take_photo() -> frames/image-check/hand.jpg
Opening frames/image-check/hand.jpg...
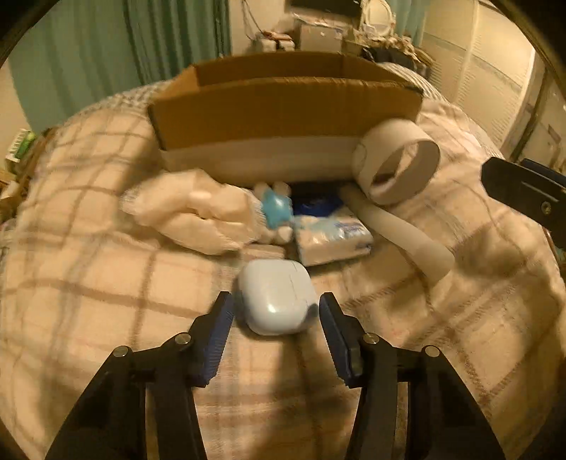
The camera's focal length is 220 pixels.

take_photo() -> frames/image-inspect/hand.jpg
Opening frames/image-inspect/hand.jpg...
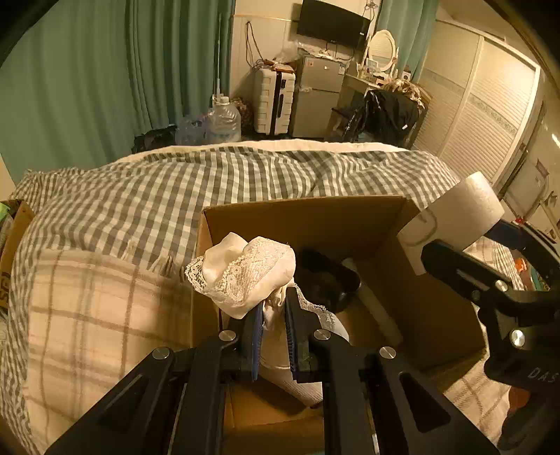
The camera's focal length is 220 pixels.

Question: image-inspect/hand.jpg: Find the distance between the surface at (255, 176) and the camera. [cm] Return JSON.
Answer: {"value_cm": 32.6}

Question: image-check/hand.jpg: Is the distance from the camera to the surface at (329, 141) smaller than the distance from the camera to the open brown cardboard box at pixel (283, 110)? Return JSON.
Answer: {"value": false}

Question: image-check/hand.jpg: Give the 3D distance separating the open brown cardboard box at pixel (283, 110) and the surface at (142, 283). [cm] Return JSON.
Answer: {"value_cm": 13.4}

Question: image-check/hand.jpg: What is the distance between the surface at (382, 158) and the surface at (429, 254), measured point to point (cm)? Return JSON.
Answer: {"value_cm": 7.3}

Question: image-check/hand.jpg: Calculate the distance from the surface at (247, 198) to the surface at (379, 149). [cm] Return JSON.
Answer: {"value_cm": 10.1}

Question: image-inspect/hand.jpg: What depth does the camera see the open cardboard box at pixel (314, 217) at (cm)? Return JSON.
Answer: {"value_cm": 19.7}

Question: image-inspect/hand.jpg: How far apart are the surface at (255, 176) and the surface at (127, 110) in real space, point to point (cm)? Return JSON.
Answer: {"value_cm": 185.2}

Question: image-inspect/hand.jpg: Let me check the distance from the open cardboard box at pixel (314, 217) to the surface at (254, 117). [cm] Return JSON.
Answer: {"value_cm": 177.5}

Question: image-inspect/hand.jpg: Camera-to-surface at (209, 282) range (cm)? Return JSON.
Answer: {"value_cm": 9.0}

